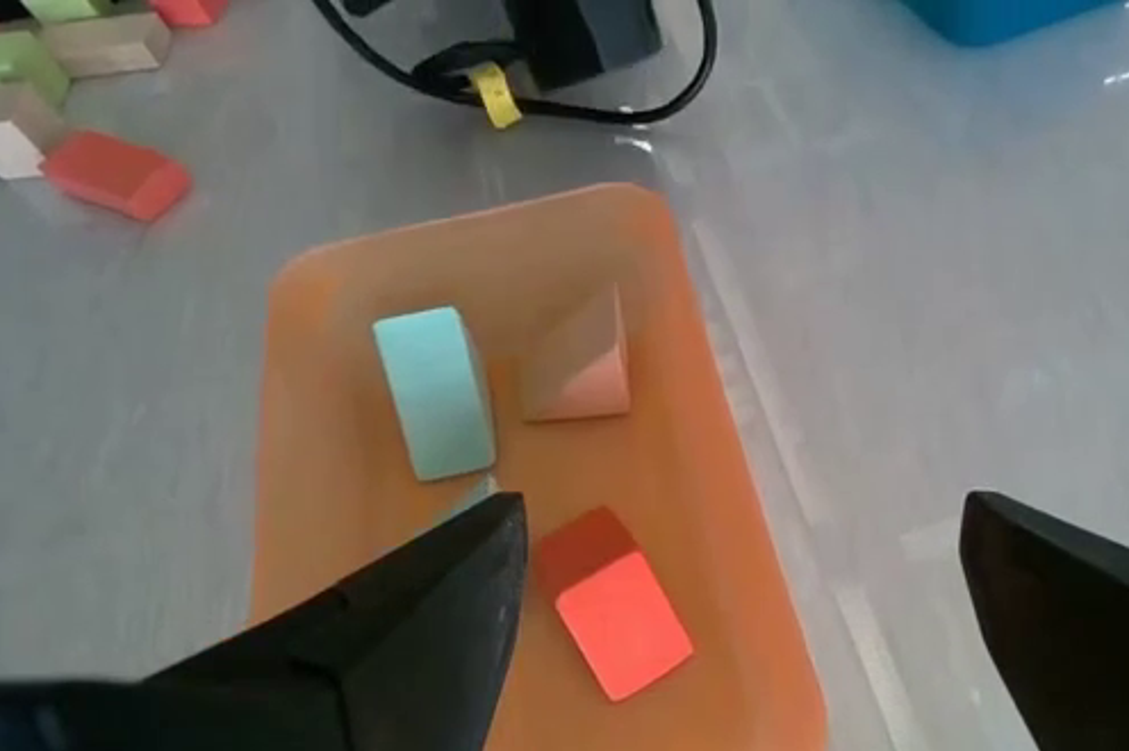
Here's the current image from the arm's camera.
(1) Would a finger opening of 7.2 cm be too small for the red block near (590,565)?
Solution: No
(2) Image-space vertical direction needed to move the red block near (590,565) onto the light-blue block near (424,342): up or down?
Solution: Up
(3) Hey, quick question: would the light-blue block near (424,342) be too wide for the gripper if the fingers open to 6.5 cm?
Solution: No
